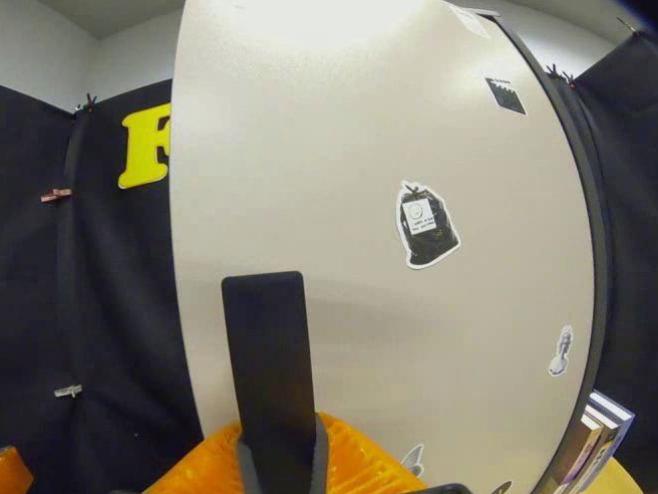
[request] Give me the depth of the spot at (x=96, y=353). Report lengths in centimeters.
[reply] 69.9 cm or so.
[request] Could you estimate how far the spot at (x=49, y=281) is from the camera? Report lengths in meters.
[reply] That's 0.692 m.
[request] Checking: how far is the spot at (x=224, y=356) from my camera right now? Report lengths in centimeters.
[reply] 11.3 cm from the camera.
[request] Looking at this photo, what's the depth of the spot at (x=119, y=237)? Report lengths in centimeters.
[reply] Looks like 76.4 cm.
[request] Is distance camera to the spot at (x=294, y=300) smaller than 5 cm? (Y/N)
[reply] N
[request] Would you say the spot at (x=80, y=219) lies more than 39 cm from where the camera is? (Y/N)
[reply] Y
